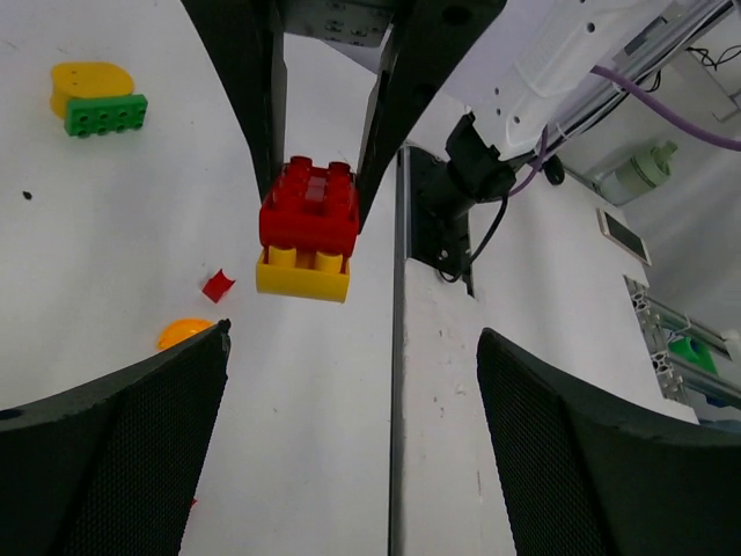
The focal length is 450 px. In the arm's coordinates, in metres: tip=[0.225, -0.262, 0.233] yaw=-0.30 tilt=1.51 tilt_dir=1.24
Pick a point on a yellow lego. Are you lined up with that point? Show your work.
Yellow lego: at (294, 272)
Spot straight below the gripper: (191, 470)
Gap right in the image ≈ -0.021 m (measured parallel to the ground, though from here the point appears right of the landing spot)
Gap up in the image ≈ 0.018 m
Image right, in the arm's axes = (cos(yaw), sin(yaw)) = (cos(-0.30), sin(-0.30)) = (0.955, -0.296)
Image up, in the arm's axes = (-sin(yaw), cos(yaw)) = (0.296, 0.955)
Move = gap right × image right + gap up × image up = -0.021 × (0.955, -0.296) + 0.018 × (0.296, 0.955) = (-0.015, 0.023) m
Goal = tip + move = (0.225, -0.262) + (-0.015, 0.023) = (0.210, -0.239) m
Length of the move = √((-0.015)² + 0.023²) = 0.027 m
Lined up (within 0.02 m)? 0.027 ≥ 0.02, so no
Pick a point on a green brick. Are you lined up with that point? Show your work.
Green brick: at (88, 116)
Spot straight below the gripper: (191, 470)
Gap right in the image ≈ -0.150 m
Gap up in the image ≈ 0.247 m
Image right, in the arm's axes = (cos(yaw), sin(yaw)) = (cos(-0.30), sin(-0.30)) = (0.955, -0.296)
Image up, in the arm's axes = (-sin(yaw), cos(yaw)) = (0.296, 0.955)
Move = gap right × image right + gap up × image up = -0.150 × (0.955, -0.296) + 0.247 × (0.296, 0.955) = (-0.070, 0.280) m
Goal = tip + move = (0.225, -0.262) + (-0.070, 0.280) = (0.155, 0.018) m
Length of the move = √((-0.070)² + 0.280²) = 0.289 m
Lined up (within 0.02 m)? 0.289 ≥ 0.02, so no
